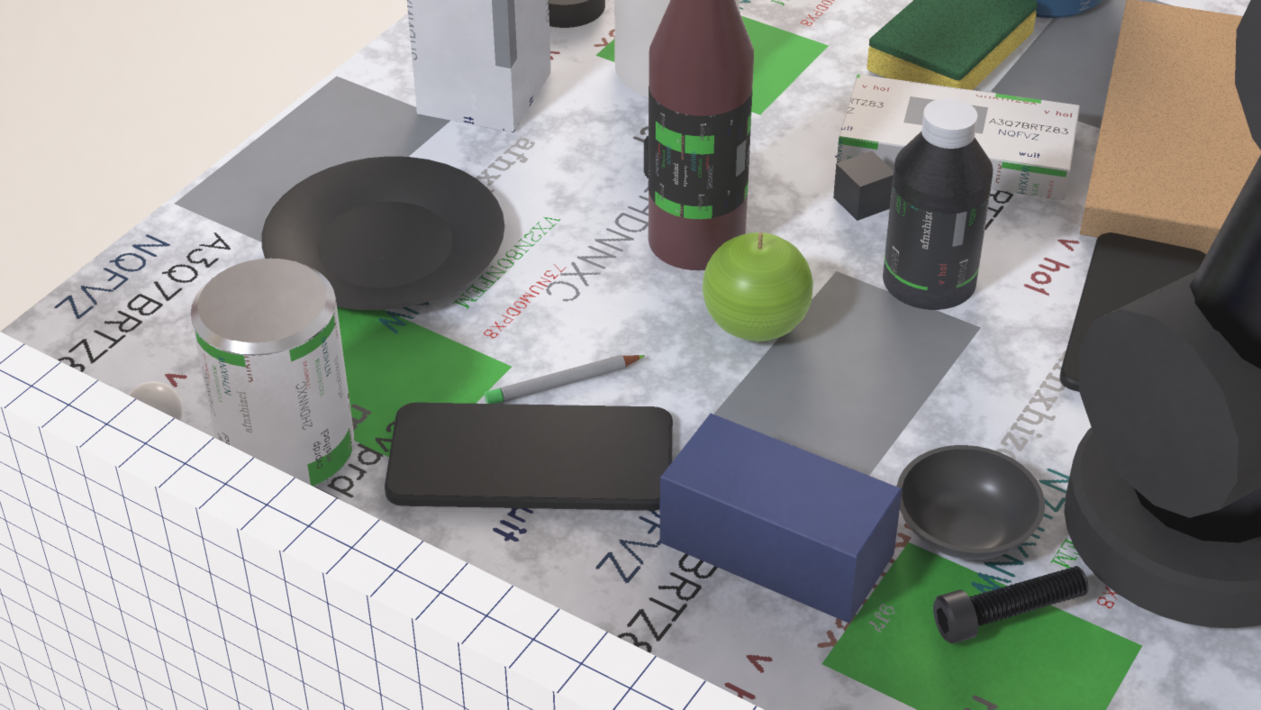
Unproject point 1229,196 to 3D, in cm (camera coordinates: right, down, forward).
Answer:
(36.7, -9.7, 124.4)

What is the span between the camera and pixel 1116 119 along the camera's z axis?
1.302 m

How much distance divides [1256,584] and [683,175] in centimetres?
39.6

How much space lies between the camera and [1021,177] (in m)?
1.274

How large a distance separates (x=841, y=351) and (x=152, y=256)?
423 mm

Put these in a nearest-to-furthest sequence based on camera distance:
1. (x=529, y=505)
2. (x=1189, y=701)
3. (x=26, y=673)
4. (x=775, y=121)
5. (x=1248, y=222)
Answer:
(x=26, y=673) → (x=1248, y=222) → (x=1189, y=701) → (x=529, y=505) → (x=775, y=121)

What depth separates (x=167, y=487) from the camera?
19.10 inches

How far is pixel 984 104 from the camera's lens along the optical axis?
4.308 ft

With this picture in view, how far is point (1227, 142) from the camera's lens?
50.54 inches

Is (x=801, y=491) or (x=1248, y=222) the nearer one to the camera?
(x=1248, y=222)

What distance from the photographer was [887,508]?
1.016m

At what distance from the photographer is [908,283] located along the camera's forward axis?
1195 millimetres

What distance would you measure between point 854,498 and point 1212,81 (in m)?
0.483

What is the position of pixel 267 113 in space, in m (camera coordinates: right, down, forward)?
(-0.515, -0.342, 2.880)

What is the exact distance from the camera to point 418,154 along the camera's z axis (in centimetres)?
131.5

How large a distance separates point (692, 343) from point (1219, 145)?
0.372 metres

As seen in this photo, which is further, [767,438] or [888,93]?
[888,93]
